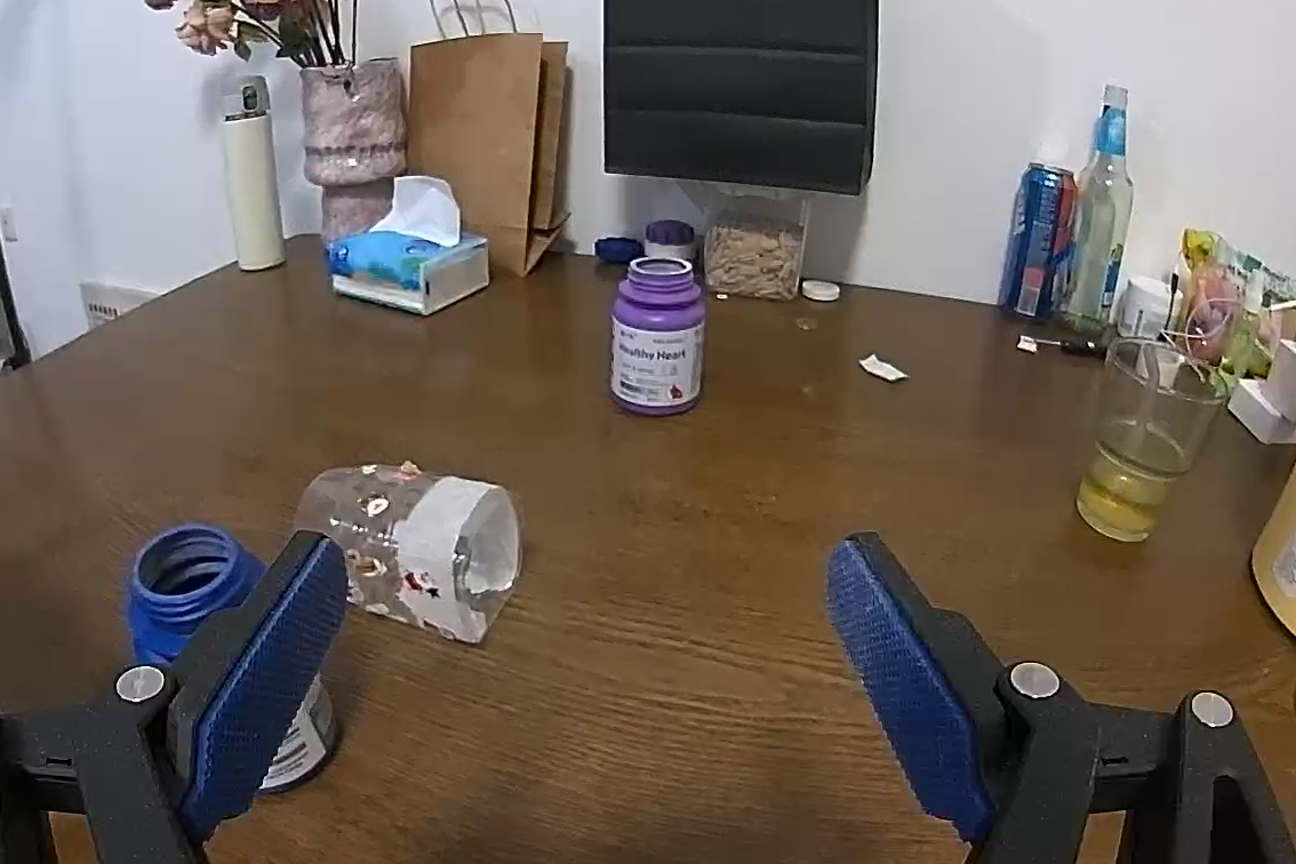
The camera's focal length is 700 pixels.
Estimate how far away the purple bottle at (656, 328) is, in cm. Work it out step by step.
True size: about 6.5 cm
Opposite edges: (610, 327), (706, 330)
Size in the image = sqrt((706 - 610)^2 + (330 - 327)^2) = 96 px
Depth = focal length * true size / size in the image = 700 * 6.5 / 96 = 47.4 cm
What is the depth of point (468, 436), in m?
0.461
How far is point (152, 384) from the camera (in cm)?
52.1
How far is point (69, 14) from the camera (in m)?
1.007
